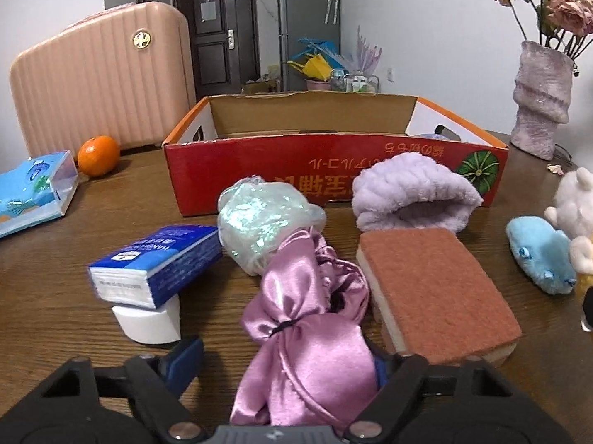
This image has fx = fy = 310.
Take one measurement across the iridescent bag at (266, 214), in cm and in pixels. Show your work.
Physical size: about 6.0 cm
Endpoints: (223, 247), (299, 191)
Size in the image = sqrt((299 - 223)^2 + (247 - 191)^2) = 94 px
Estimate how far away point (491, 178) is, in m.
0.249
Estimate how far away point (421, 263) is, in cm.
16.3
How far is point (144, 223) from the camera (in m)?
0.269
